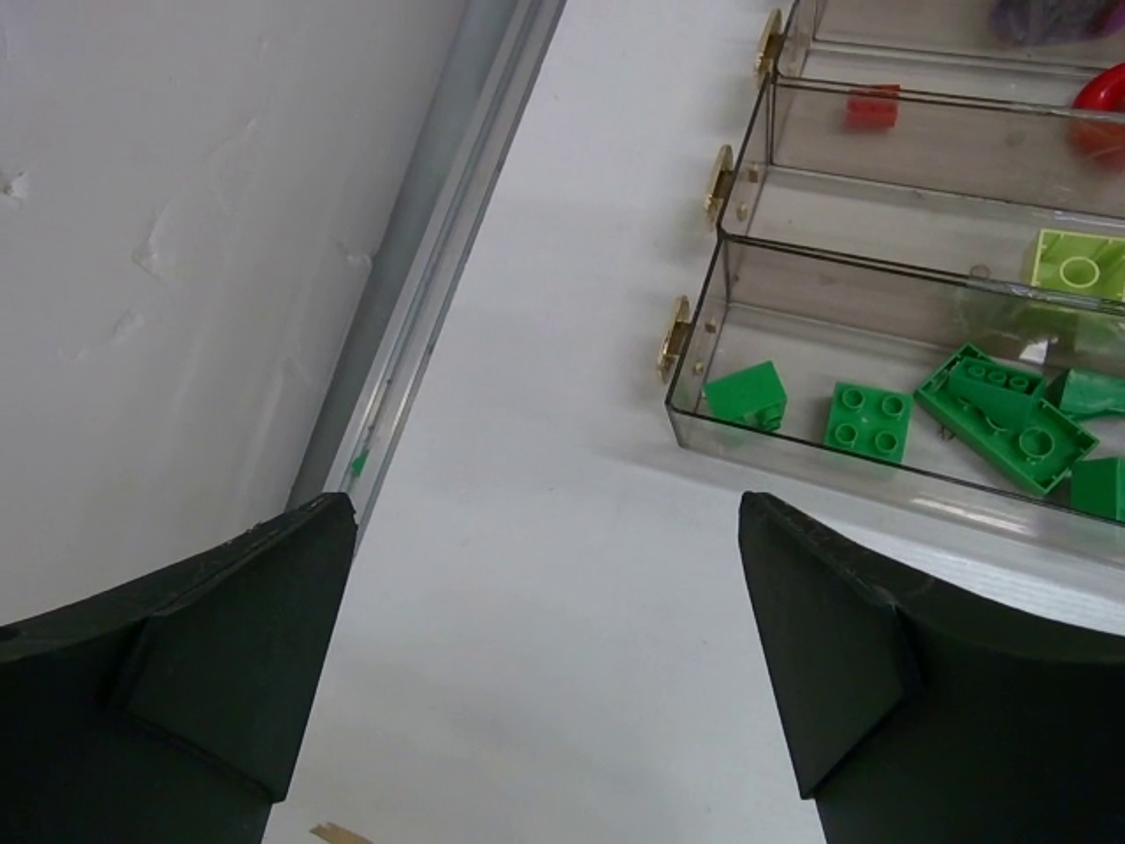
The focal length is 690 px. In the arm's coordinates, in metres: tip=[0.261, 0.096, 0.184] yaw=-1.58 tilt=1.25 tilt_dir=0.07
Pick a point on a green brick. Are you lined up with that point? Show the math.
Green brick: at (869, 421)
Where the gripper would land, going straight down: (643, 597)
Gap right in the image ≈ 0.101 m
Gap up in the image ≈ 0.067 m
Image right, in the arm's axes = (cos(yaw), sin(yaw)) = (cos(-1.58), sin(-1.58)) = (-0.009, -1.000)
Image up, in the arm's axes = (-sin(yaw), cos(yaw)) = (1.000, -0.009)
Move = gap right * image right + gap up * image up = 0.101 * (-0.009, -1.000) + 0.067 * (1.000, -0.009) = (0.066, -0.102) m
Goal = tip + move = (0.261, 0.096) + (0.066, -0.102) = (0.327, -0.006) m
Length of the move = sqrt(0.066^2 + (-0.102)^2) = 0.121 m
Lined up (within 0.02 m)? 0.121 >= 0.02, so no
